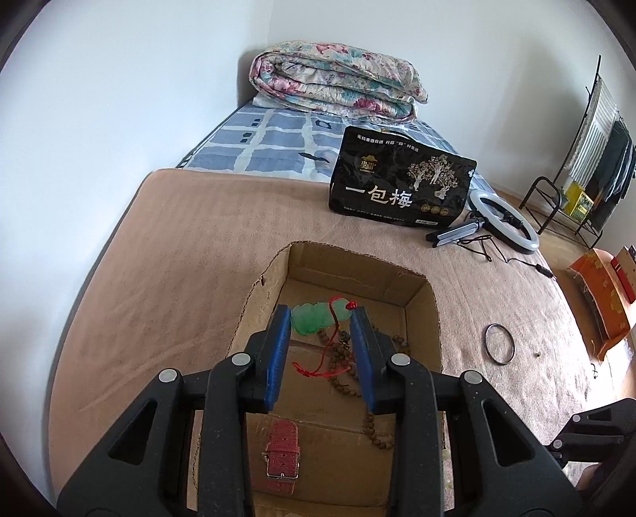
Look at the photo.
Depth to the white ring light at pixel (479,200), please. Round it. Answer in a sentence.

The distance between the lens and the white ring light at pixel (479,200) is 53 cm.

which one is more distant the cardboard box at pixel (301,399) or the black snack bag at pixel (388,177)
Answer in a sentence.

Of the cardboard box at pixel (301,399) and the black snack bag at pixel (388,177), the more distant from the viewpoint is the black snack bag.

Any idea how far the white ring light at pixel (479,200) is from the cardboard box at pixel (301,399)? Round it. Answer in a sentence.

Measured in 3D, the distance from the white ring light at pixel (479,200) to the cardboard box at pixel (301,399) is 61 cm.

